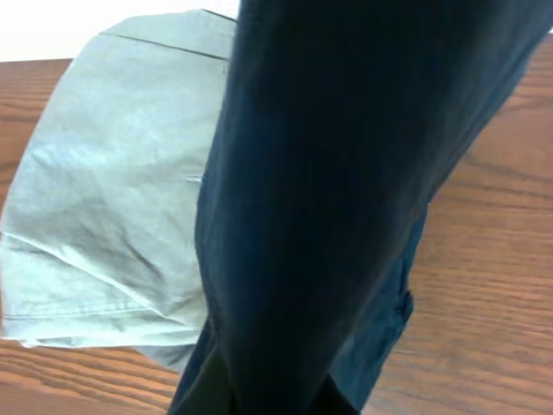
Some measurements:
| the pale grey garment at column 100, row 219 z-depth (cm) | 28.3 |
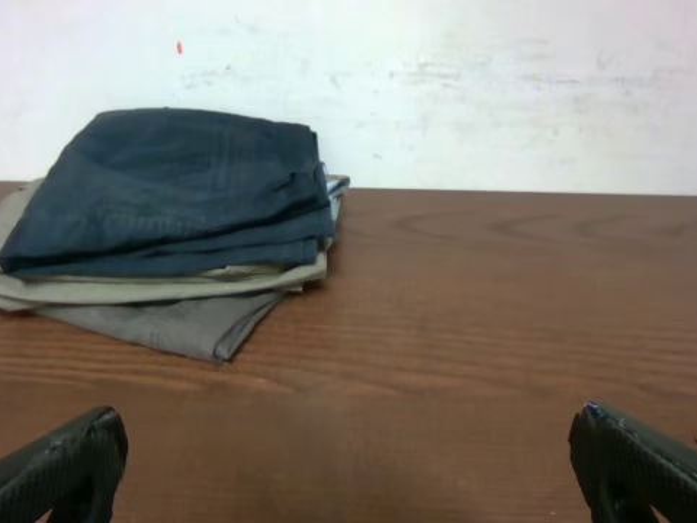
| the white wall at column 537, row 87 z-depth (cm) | 53.0 |
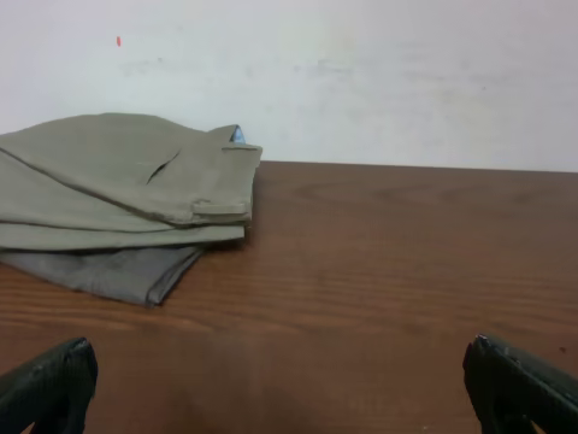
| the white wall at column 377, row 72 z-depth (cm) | 54.0 |
